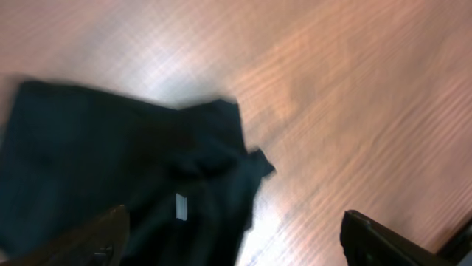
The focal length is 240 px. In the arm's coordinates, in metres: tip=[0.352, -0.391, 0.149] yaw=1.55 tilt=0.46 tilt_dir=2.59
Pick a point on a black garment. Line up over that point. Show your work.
Black garment: at (102, 150)
Spot straight below the gripper: (201, 158)
Error right in the picture ≈ -0.090 m
Error up in the picture ≈ 0.009 m
Picture right, in the arm's axes = (cos(yaw), sin(yaw)) = (cos(1.55), sin(1.55)) = (0.021, 1.000)
Picture up, in the arm's axes = (-sin(yaw), cos(yaw)) = (-1.000, 0.021)
Move = error right × picture right + error up × picture up = -0.090 × (0.021, 1.000) + 0.009 × (-1.000, 0.021) = (-0.011, -0.090) m
New position = tip + move = (0.352, -0.391) + (-0.011, -0.090) = (0.341, -0.481) m
Distance to move = √((-0.011)² + (-0.090)²) = 0.091 m
Lined up before the move (within 0.02 m)? 0.091 ≥ 0.02, so no
